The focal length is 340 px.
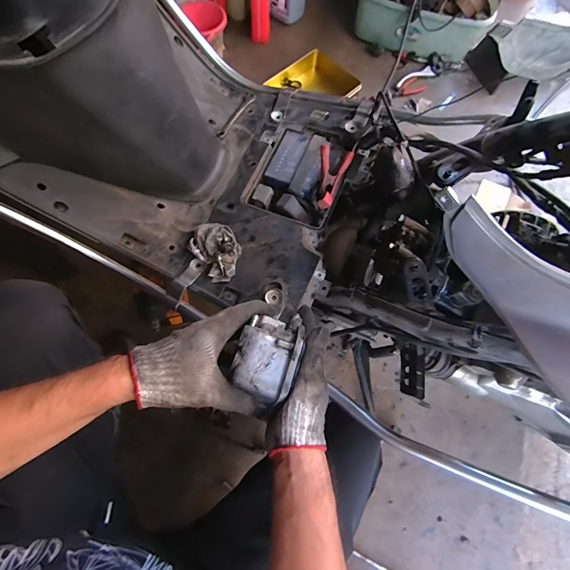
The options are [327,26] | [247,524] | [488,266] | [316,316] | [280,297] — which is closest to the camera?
[488,266]

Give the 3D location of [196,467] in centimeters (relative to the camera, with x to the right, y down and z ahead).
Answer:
(-19.7, 40.4, 75.9)

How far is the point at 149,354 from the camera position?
1.105ft

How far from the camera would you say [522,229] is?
21.06 inches

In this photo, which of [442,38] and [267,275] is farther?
[442,38]

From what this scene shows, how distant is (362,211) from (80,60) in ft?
1.550

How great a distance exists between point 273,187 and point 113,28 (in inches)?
12.77

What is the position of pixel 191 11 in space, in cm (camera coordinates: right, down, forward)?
(-27.9, -82.1, 102.9)

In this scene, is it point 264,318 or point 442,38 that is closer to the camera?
point 264,318

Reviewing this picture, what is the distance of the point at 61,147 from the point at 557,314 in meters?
0.621

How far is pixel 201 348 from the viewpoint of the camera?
340 mm

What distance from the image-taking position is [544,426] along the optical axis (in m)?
0.579

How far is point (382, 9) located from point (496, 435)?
130.5cm

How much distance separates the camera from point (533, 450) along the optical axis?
842mm

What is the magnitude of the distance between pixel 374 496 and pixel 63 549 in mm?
633

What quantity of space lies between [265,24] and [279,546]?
4.515 feet

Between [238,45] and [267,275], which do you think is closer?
[267,275]

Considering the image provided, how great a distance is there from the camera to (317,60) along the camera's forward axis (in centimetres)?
116.7

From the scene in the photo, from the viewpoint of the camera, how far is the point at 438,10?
1072 millimetres

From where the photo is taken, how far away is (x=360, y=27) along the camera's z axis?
1.167 meters

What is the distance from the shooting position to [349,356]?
2.830 ft

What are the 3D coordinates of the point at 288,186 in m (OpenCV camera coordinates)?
(0.006, -0.181, 0.631)

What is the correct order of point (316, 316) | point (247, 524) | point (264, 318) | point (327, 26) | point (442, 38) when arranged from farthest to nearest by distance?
point (327, 26) → point (442, 38) → point (316, 316) → point (247, 524) → point (264, 318)
